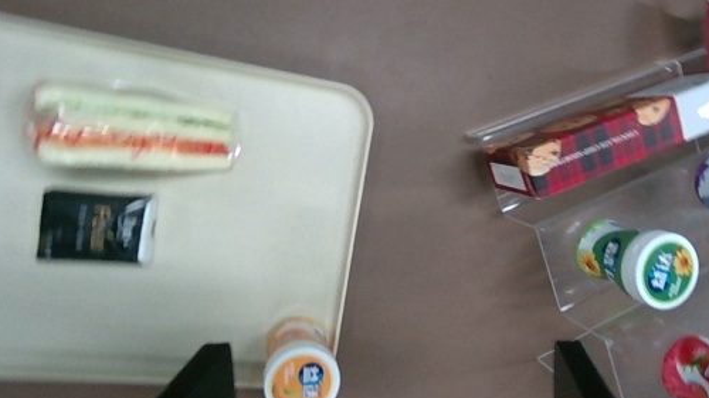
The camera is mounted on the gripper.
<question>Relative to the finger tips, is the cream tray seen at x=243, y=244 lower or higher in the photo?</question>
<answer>Higher</answer>
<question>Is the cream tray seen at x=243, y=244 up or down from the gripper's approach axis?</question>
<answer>Down</answer>
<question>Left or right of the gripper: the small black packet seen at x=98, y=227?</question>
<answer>Left</answer>
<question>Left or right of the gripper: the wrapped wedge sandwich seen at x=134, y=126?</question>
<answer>Left</answer>
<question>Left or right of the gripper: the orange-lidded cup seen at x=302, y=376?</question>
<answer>Left</answer>
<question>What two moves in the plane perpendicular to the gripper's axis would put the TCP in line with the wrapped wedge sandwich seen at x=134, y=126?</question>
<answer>Left: 200 millimeters / up: 47 millimeters</answer>
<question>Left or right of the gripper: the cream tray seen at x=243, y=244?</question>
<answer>Left</answer>
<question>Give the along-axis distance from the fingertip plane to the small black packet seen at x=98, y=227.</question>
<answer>About 248 millimeters</answer>
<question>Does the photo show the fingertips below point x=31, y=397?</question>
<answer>No</answer>
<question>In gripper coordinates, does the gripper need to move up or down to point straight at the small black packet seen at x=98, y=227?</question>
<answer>Down</answer>
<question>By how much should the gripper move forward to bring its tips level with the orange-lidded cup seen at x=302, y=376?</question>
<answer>About 229 millimeters</answer>
